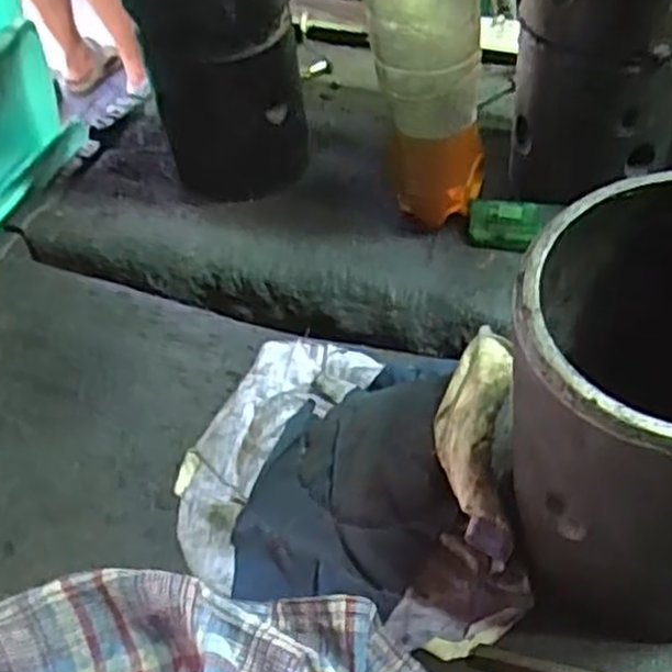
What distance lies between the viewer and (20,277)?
1.536ft

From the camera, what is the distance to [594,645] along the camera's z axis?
0.286 metres

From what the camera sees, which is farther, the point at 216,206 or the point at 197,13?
the point at 216,206

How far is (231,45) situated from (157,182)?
10.6 centimetres

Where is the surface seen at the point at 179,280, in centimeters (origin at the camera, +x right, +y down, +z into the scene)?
(-8.1, -2.5, 47.3)

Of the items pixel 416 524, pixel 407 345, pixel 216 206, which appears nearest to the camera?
pixel 416 524

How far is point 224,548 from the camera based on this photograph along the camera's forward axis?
34.1 centimetres

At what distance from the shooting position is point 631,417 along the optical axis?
19.9 centimetres

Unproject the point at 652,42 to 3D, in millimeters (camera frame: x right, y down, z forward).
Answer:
(144, -129, 378)

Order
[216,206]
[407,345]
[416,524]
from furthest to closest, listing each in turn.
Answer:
[216,206] > [407,345] > [416,524]

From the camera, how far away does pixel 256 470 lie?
14.13 inches

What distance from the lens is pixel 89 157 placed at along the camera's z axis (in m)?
0.541

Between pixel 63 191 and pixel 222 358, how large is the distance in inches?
6.41

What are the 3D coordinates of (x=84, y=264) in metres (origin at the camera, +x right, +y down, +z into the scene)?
(-0.133, -0.033, 0.484)

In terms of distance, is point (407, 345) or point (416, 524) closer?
point (416, 524)

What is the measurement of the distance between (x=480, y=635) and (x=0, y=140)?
1.428ft

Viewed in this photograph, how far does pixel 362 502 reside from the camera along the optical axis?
0.329 metres

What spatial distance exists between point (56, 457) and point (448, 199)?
0.771 ft

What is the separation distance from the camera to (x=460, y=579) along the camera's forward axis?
310mm

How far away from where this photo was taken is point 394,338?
43.8cm

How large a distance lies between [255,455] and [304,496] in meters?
0.033

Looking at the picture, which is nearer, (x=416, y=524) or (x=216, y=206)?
(x=416, y=524)

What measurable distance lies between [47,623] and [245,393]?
135 millimetres
